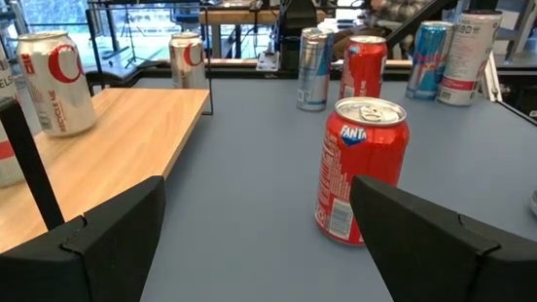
Where is the silver-and-red cola can located at (49,58) relative to my fingertips, in my own frame? No need to be exact.
Left 208 millimetres, up 16 millimetres, forward 253 millimetres.

how far is the red can located at (367,132) off the gripper centerline, left or right? No need to be exact.
Right 91 millimetres.

How far does the arm still need to advance before the fingertips are even with the red can located at (367,132)? No need to be exact.
Roughly 121 millimetres.

